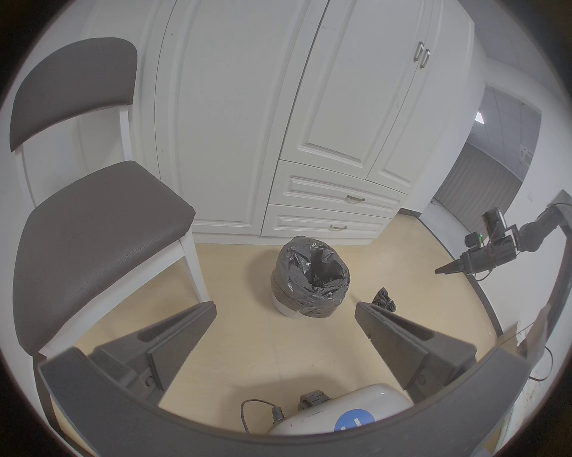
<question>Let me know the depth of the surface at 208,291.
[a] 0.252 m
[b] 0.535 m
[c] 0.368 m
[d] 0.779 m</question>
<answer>b</answer>
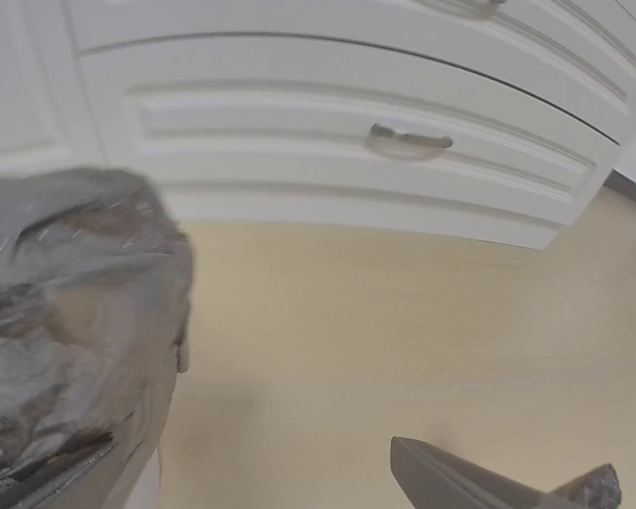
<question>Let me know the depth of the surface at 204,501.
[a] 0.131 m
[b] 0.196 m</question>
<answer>b</answer>
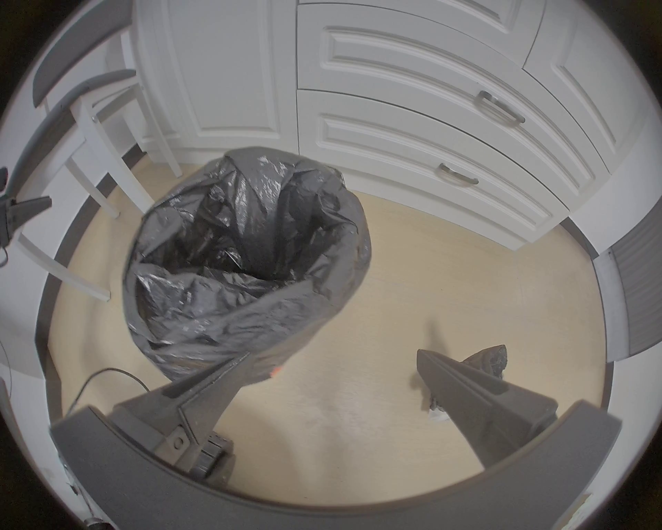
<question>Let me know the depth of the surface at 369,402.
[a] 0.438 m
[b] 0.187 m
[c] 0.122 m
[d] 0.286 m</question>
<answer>d</answer>
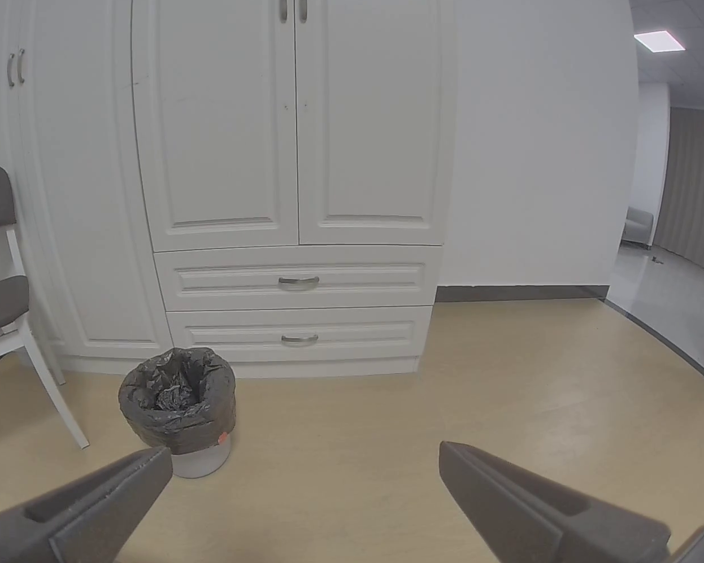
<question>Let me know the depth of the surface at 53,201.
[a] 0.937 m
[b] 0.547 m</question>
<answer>b</answer>
